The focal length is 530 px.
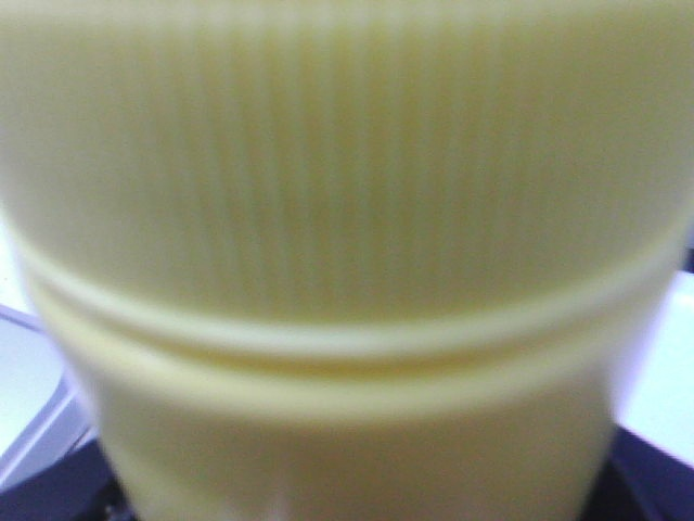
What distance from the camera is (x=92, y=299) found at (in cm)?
16.3

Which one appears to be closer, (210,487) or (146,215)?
(210,487)

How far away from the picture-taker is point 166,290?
0.504 feet

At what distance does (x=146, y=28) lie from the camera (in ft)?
0.407

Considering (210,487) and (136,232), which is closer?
(210,487)

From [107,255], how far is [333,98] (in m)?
0.083

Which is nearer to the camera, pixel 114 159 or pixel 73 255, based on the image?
pixel 114 159

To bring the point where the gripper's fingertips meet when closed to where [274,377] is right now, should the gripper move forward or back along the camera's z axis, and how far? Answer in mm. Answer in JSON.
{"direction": "forward", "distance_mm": 18}

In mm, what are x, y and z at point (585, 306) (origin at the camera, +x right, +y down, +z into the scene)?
(73, 18, 164)

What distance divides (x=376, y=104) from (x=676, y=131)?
0.087 m

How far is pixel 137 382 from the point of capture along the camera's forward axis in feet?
0.456

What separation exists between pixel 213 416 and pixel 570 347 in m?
0.114

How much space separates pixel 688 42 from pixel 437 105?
6.5 cm

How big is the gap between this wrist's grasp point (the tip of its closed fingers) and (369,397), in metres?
0.003

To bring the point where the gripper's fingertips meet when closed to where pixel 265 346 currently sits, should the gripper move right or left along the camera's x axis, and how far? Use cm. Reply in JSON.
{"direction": "left", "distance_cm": 2.4}

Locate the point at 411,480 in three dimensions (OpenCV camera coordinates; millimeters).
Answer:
(14, 47, 108)

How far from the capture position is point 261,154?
0.130 metres

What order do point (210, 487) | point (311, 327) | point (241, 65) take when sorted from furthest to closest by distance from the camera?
point (311, 327) > point (241, 65) > point (210, 487)

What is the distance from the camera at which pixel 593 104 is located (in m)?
0.138

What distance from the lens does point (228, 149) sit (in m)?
0.132

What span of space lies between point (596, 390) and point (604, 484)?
9.0 centimetres

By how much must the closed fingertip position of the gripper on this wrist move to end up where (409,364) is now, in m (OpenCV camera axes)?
(0.014, -0.001, 0.024)

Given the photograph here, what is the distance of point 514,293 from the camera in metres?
0.151

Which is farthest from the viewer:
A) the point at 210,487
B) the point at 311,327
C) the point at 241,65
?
the point at 311,327

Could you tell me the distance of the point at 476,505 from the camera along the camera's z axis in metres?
0.109

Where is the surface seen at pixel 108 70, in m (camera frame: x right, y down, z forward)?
(-0.056, -0.042, 0.129)

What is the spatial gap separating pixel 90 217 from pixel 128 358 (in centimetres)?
4.2
